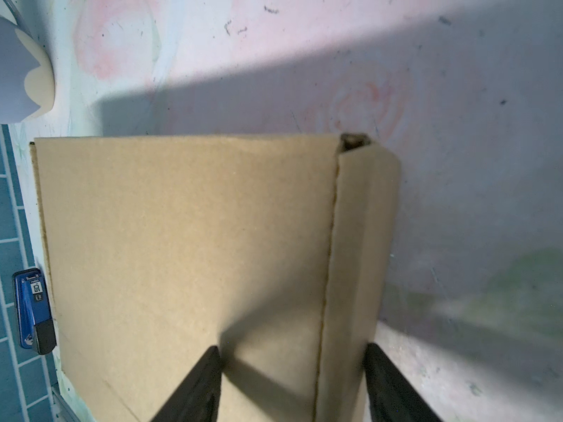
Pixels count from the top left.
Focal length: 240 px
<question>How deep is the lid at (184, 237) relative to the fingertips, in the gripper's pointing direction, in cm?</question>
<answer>2.1cm</answer>
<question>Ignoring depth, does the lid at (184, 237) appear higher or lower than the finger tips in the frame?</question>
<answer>higher</answer>
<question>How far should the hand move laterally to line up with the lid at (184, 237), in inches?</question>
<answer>left: 1.7in</answer>
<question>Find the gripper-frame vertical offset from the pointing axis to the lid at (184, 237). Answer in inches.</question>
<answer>up: 1.5in</answer>
